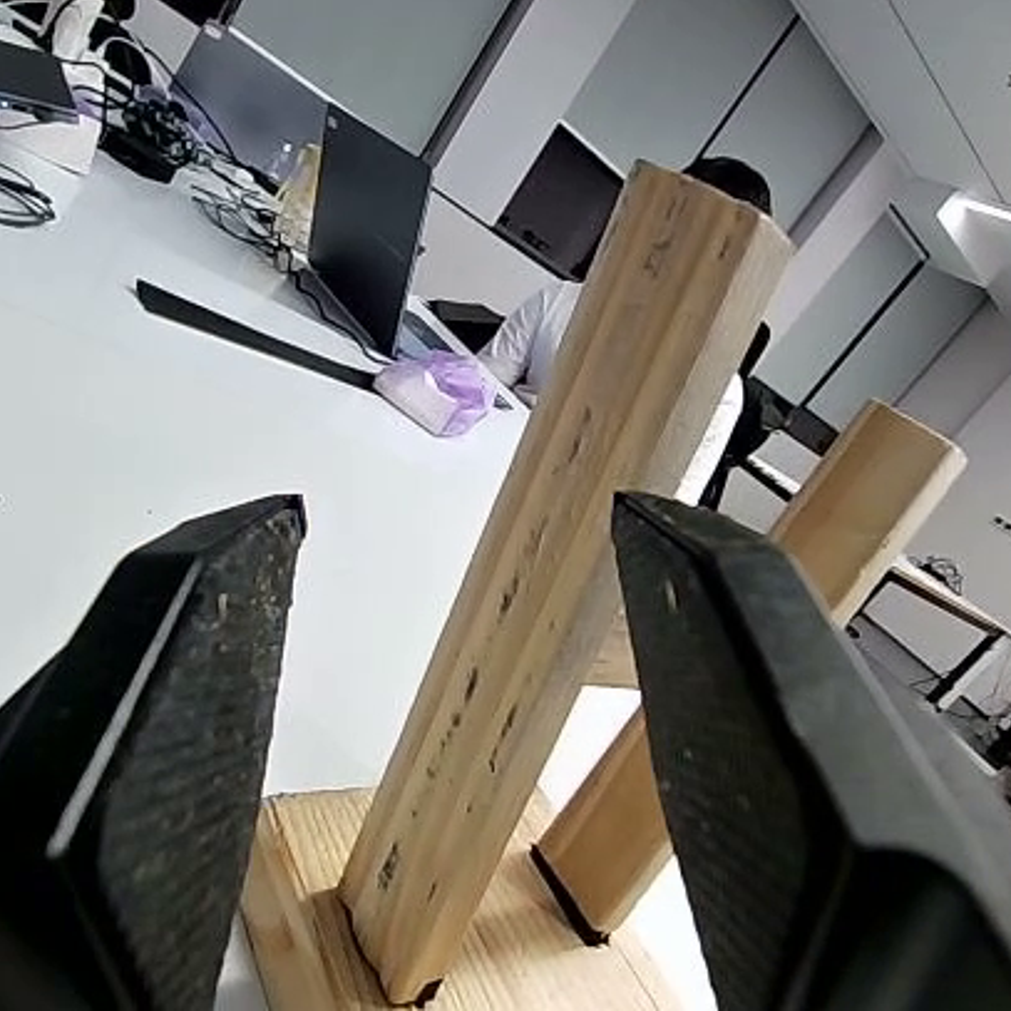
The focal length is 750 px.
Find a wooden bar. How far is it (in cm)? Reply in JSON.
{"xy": [691, 264], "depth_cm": 14.1}
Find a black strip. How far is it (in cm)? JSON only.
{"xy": [155, 301], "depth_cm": 61.7}
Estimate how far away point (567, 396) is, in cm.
15.6
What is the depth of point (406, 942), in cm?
18.1
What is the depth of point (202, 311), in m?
0.669
